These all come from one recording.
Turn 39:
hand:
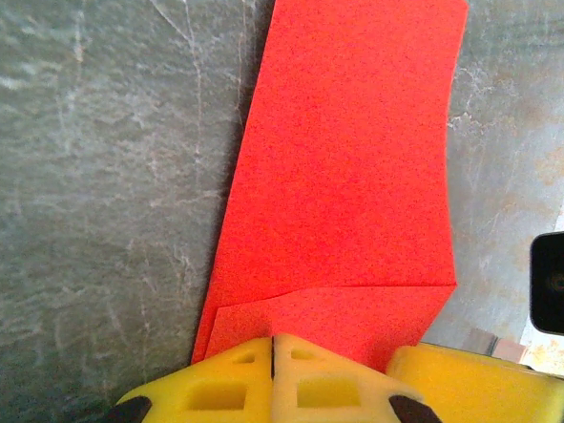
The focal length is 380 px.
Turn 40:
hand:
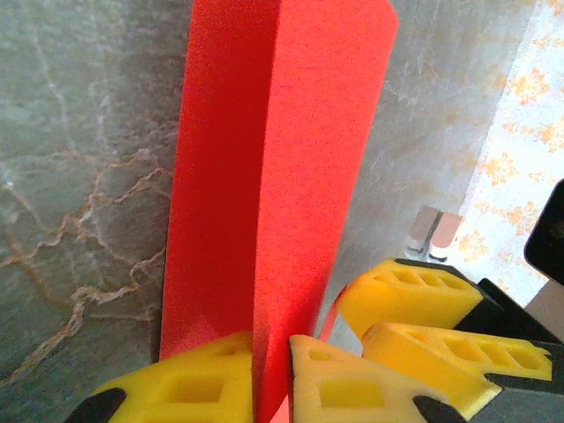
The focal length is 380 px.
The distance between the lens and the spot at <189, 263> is 8 centimeters.
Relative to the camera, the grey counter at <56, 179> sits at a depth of 6 centimeters.
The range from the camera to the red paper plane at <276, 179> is 9 centimeters.
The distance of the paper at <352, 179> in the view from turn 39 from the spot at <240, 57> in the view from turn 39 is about 5 centimeters.
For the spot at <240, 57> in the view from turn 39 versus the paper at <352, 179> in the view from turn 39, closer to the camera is the spot at <240, 57> in the view from turn 39.
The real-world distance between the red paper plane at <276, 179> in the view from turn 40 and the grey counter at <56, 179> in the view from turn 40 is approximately 4 centimeters.
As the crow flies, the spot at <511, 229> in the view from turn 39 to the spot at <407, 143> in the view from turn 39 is 23 centimeters.
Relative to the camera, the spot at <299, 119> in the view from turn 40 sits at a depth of 9 centimeters.
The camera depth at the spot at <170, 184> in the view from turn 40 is 8 centimeters.
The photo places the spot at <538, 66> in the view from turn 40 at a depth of 63 centimeters.
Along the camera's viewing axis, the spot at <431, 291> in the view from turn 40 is 15 centimeters out.
